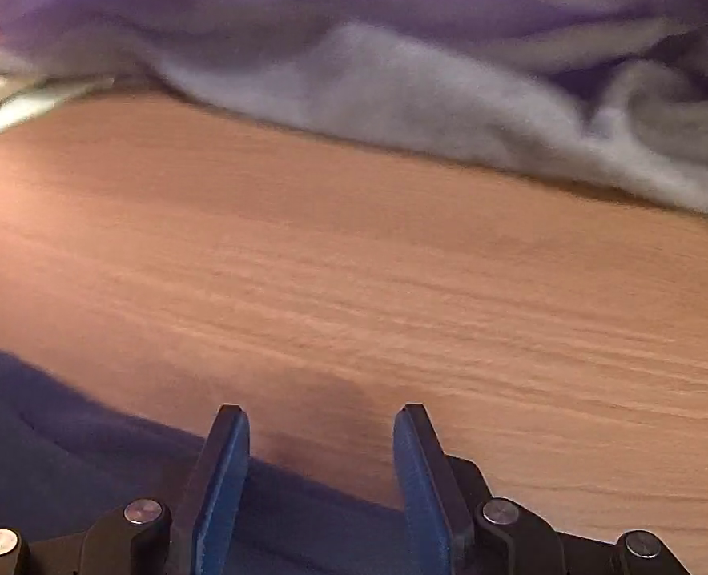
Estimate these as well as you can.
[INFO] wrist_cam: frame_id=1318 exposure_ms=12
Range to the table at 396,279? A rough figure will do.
17 cm
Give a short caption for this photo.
Open gripper over wood-grain surface with fabric
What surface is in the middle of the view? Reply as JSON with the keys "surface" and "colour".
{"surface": "wood-grain tabletop", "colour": "light brown"}
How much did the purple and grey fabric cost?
Can't tell from the photo
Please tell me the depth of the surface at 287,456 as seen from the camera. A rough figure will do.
14 cm
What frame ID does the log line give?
The log line gives frame ID 1318.
